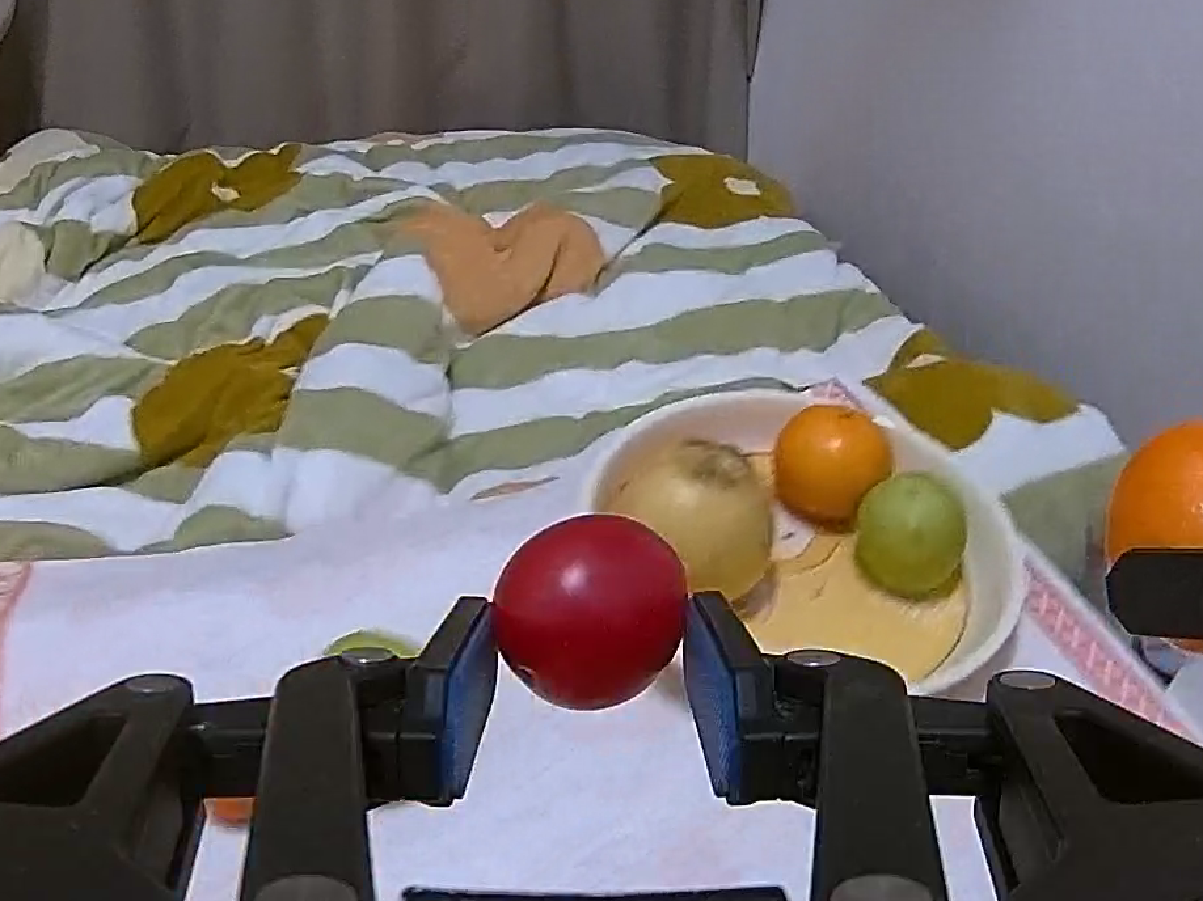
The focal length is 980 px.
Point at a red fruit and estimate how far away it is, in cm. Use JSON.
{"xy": [590, 605], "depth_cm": 14.3}
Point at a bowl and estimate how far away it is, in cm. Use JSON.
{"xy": [815, 599], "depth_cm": 42.1}
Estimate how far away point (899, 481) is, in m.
0.419
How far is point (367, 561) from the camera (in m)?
0.430
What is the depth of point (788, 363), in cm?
91.8
